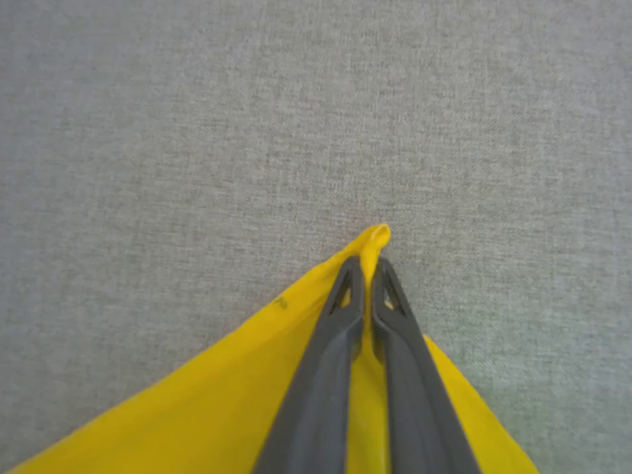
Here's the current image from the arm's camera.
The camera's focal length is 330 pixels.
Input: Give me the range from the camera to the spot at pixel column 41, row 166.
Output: 13.4 centimetres.
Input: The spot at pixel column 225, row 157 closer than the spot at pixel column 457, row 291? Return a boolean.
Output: False
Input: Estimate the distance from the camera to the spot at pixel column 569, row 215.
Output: 10.1 centimetres.
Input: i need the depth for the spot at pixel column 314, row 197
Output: 11.5 centimetres.
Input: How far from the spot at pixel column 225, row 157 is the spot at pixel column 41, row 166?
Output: 7.3 centimetres.
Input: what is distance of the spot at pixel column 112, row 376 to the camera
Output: 11.5 centimetres.
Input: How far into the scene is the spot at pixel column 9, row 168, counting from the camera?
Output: 13.6 centimetres.
